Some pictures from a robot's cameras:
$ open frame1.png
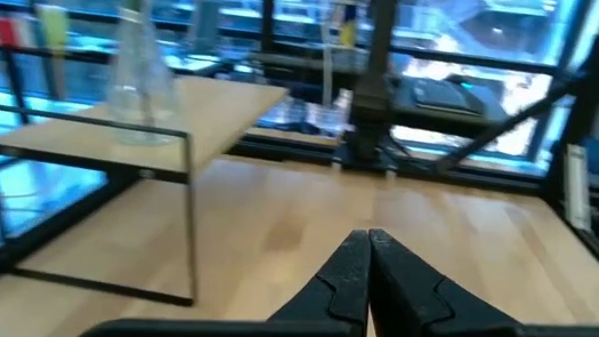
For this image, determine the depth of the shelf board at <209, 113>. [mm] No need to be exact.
about 489 mm
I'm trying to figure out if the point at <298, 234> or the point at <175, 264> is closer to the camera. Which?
the point at <175, 264>
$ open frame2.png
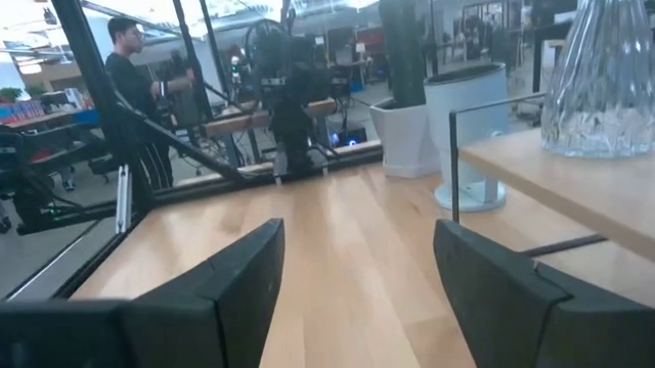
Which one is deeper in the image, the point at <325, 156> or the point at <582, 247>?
the point at <325, 156>
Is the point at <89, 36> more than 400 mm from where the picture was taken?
yes
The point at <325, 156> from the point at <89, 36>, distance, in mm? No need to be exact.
about 529 mm
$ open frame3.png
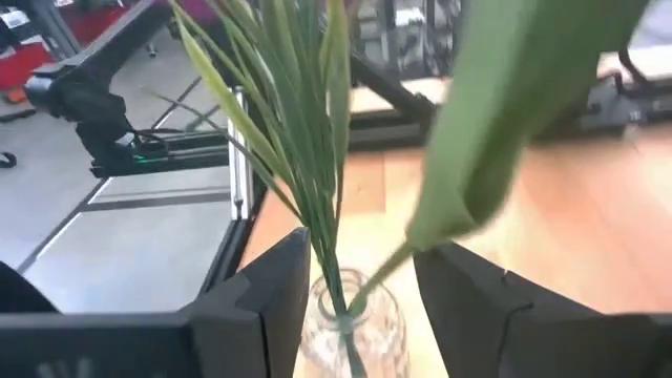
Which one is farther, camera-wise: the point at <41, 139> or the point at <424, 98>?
the point at <41, 139>
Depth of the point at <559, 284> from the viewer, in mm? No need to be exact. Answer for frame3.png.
about 255 mm
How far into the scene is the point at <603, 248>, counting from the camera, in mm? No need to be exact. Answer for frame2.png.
about 360 mm
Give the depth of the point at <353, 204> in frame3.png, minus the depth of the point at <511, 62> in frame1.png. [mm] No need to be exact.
-2610 mm
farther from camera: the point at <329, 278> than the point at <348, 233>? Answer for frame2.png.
no
